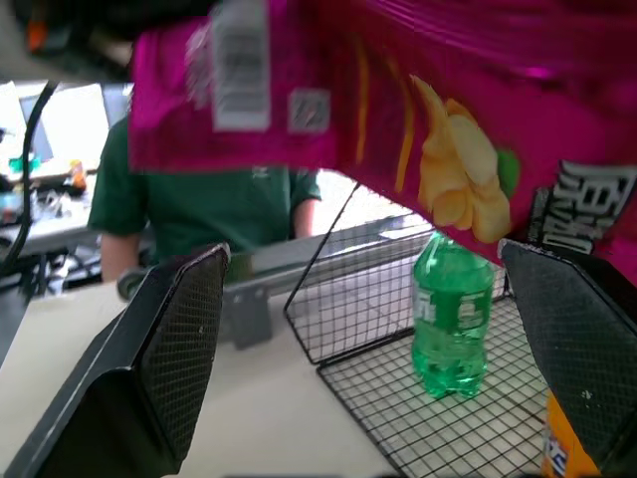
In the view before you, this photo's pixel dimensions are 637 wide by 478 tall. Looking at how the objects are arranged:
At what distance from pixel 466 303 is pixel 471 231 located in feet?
0.64

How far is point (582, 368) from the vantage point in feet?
0.23

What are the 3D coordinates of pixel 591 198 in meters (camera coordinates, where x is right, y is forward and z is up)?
(0.062, 0.086, 0.009)

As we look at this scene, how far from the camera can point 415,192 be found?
123mm

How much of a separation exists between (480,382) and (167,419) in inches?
12.67

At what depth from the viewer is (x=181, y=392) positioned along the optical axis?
6.9 cm

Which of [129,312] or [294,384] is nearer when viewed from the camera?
[129,312]

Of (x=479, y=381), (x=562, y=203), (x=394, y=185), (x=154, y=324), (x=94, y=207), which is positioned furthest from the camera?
(x=94, y=207)

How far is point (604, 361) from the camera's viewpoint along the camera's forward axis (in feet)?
0.21

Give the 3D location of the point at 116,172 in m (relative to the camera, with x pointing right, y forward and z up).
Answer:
(-0.425, 0.843, 0.142)

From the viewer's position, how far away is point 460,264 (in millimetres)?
284

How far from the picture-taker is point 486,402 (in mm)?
323

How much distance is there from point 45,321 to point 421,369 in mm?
489

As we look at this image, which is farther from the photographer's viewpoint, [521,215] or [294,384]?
[294,384]

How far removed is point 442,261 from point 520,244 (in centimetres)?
20.4

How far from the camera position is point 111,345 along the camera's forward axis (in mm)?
60

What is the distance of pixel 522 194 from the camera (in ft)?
0.31

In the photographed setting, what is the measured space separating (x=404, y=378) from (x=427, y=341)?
7.2cm

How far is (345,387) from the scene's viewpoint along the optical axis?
0.36 metres

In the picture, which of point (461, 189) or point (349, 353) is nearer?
point (461, 189)

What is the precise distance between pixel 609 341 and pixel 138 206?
3.095ft

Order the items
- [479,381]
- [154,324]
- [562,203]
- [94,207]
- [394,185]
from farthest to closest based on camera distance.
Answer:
[94,207]
[479,381]
[394,185]
[562,203]
[154,324]

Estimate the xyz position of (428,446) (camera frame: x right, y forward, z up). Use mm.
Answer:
(83, 284, -152)
